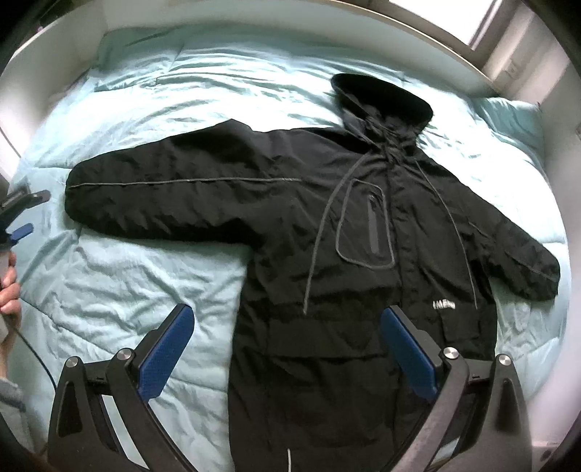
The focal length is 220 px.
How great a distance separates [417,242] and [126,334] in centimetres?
51.1

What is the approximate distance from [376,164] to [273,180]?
0.219 m

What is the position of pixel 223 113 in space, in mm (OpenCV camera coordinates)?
(-140, -274, 407)

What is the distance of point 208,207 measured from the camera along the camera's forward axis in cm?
30.9

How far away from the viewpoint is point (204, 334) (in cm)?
27.0

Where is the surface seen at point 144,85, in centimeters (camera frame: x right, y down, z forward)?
(-41.1, -44.5, 41.7)

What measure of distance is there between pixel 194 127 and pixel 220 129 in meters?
0.090

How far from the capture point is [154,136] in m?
0.360

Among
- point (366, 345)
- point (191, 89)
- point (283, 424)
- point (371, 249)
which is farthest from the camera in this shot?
point (191, 89)

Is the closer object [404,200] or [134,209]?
[134,209]

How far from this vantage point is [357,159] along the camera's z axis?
0.404 m

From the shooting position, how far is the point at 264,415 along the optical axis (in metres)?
0.223

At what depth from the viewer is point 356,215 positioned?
1.192ft

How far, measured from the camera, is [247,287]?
0.287 m

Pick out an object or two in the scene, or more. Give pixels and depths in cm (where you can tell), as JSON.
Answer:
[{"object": "pillow", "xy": [508, 116]}, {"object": "pale blue bed cover", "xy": [127, 291], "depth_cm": 26.6}, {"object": "black hooded jacket", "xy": [327, 254], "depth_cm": 32.2}, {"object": "cable", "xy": [39, 358]}]

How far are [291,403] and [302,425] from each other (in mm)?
40

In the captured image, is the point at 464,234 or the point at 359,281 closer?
the point at 359,281

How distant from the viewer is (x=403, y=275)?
333 millimetres
